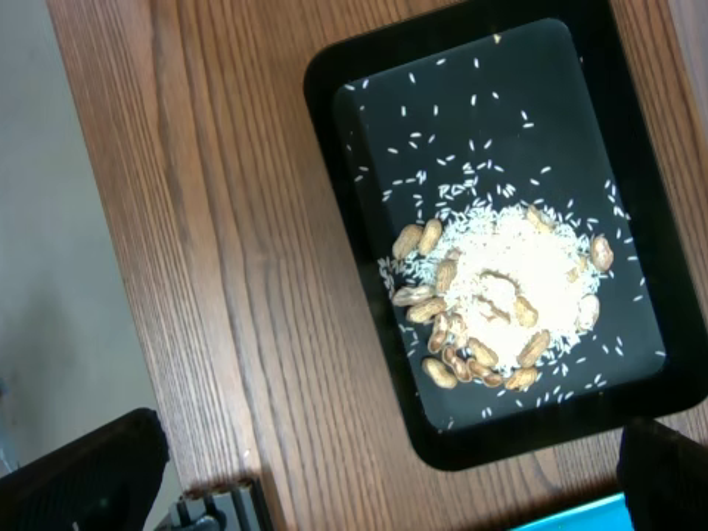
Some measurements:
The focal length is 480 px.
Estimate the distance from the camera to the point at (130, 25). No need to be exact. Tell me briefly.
Maybe 35 cm.
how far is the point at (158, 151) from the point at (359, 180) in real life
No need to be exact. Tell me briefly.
Around 15 cm, point to point.
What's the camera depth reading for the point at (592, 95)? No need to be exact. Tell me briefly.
It's roughly 30 cm from the lens.
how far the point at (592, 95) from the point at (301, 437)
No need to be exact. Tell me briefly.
Straight line: 31 cm.
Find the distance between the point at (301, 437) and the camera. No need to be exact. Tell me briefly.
It's about 34 cm away.
